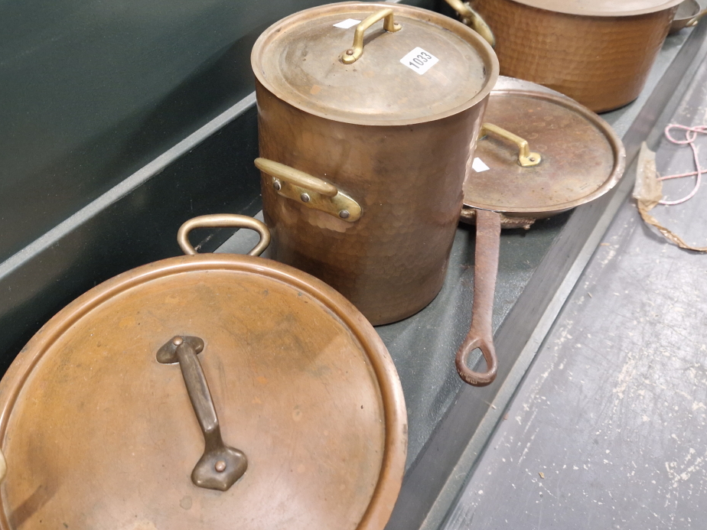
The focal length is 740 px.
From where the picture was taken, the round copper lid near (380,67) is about 27.7 in away.
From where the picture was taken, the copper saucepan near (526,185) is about 38.7 in away.
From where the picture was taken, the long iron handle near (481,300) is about 29.8 in away.
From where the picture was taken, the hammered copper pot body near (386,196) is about 27.2 in away.
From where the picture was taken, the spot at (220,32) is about 33.6 in away.
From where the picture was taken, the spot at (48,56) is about 26.9 in away.
